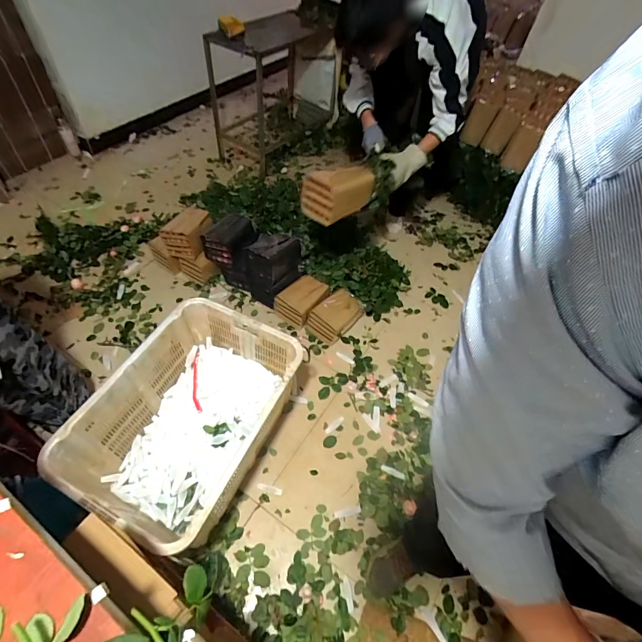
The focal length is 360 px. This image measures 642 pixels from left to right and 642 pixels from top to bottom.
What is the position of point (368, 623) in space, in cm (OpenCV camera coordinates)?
(13.3, 87.2, 100.9)

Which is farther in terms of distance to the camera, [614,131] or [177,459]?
[177,459]

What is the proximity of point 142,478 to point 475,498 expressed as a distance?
3.913 feet

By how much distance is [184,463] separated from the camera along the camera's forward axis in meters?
1.17

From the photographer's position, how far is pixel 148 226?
2028mm

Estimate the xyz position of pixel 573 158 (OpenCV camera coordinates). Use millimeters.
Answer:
(102, -66, 152)

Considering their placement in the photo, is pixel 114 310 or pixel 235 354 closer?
pixel 235 354

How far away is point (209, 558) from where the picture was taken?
41.33 inches

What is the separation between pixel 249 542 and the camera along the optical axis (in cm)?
110.6

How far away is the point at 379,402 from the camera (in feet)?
4.77

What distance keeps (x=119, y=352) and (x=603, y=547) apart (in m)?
1.65

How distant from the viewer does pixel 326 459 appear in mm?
1301

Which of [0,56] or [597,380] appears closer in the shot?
[597,380]

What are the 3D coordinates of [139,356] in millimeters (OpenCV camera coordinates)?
(-582, 114, 1106)

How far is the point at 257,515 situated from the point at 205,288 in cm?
110.7

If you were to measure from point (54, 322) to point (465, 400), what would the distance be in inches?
74.41

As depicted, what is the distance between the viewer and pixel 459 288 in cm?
189.7

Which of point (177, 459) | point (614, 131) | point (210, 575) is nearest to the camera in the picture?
point (614, 131)

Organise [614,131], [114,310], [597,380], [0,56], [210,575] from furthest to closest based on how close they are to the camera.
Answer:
1. [0,56]
2. [114,310]
3. [210,575]
4. [597,380]
5. [614,131]

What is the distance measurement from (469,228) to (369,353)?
1261mm

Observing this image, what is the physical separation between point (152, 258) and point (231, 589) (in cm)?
156.5

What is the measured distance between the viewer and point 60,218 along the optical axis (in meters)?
2.04

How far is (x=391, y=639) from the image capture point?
3.264ft
